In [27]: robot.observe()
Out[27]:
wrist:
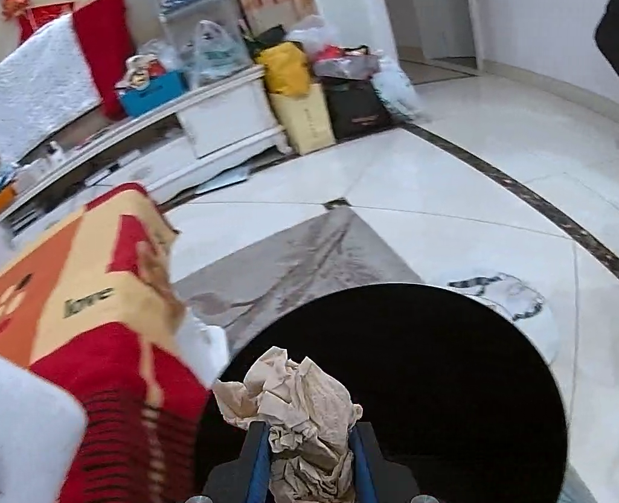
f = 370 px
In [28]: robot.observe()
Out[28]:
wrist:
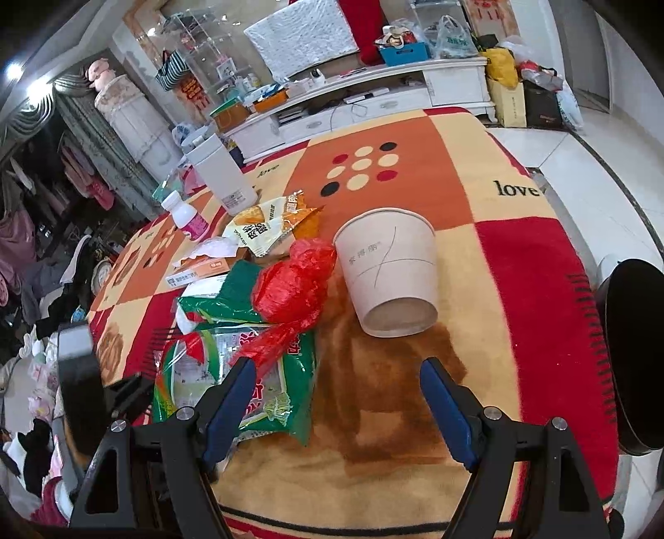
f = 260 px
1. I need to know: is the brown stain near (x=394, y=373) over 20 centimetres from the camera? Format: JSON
{"result": false}
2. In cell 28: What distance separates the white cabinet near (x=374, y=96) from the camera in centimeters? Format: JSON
{"result_cm": 128.1}
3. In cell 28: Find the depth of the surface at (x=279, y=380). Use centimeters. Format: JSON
{"result_cm": 17.2}
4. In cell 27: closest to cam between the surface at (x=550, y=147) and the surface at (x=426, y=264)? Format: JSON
{"result": "surface at (x=426, y=264)"}
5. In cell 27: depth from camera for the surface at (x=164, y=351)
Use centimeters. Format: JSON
{"result_cm": 29.7}
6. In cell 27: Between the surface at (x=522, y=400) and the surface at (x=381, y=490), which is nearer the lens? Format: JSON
{"result": "surface at (x=381, y=490)"}
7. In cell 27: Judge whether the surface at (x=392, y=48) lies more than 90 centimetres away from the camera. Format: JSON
{"result": true}
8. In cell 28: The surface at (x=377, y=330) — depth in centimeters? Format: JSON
{"result_cm": 17.5}
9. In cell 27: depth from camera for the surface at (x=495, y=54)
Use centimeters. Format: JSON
{"result_cm": 250.6}
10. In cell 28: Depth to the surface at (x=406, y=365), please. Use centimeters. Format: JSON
{"result_cm": 17.0}
